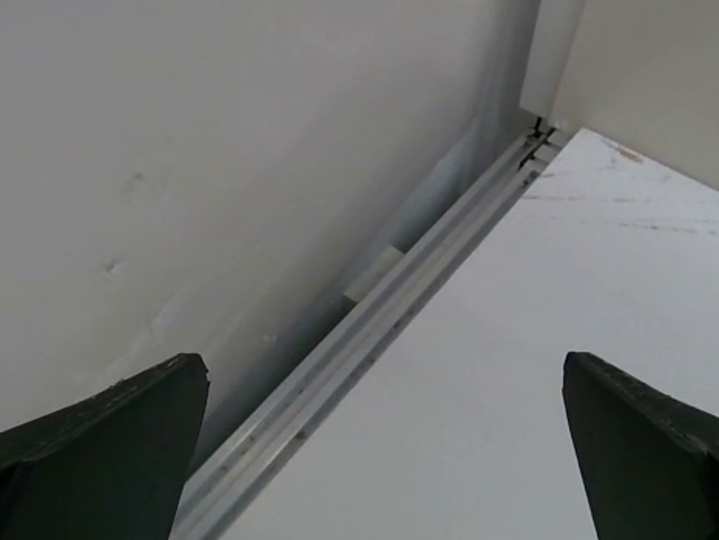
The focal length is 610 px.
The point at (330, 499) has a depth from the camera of 40.2 centimetres.
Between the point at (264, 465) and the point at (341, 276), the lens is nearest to the point at (264, 465).
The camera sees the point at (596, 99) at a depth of 60.1 centimetres.
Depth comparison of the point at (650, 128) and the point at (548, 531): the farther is the point at (650, 128).
